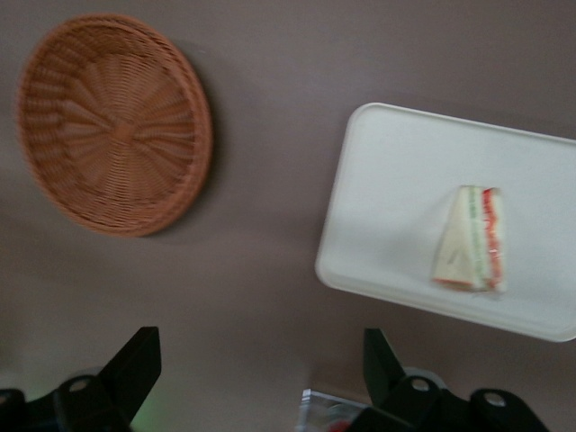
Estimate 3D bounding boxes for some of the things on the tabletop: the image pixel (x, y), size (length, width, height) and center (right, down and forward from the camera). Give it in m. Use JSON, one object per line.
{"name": "brown wicker basket", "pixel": [114, 121], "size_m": [0.283, 0.281, 0.060], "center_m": [-0.236, -0.117, 0.499]}

